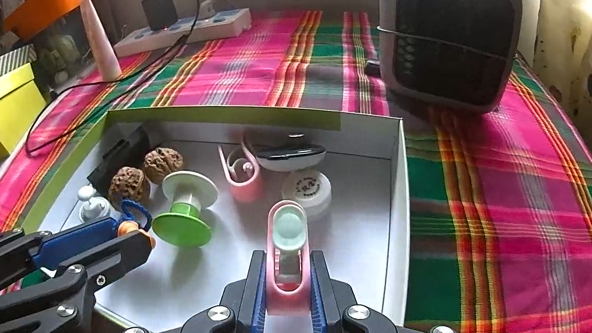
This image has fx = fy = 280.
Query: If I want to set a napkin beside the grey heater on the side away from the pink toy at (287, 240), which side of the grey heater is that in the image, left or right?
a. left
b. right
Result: b.
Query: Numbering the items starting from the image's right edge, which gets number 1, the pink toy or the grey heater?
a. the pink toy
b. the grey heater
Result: b.
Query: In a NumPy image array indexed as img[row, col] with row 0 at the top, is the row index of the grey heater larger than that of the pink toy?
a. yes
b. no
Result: b.
